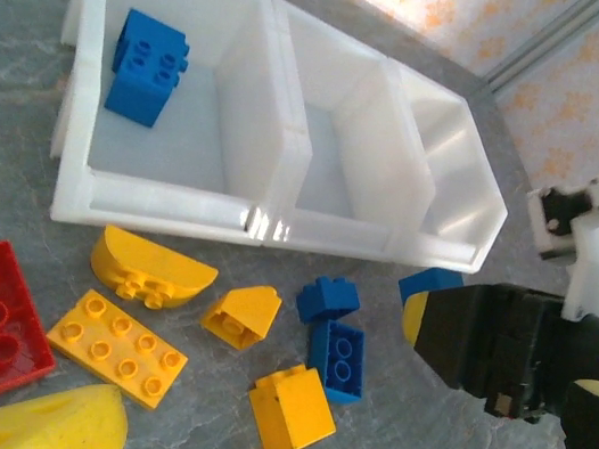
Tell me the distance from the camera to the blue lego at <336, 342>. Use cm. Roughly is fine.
30 centimeters.
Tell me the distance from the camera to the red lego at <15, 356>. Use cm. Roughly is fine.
19 centimeters.
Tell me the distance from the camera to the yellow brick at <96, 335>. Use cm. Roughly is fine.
22 centimeters.
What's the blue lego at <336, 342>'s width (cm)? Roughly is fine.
4 centimeters.
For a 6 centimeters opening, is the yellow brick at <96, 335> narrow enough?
Yes.
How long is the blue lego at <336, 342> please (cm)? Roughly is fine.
5 centimeters.
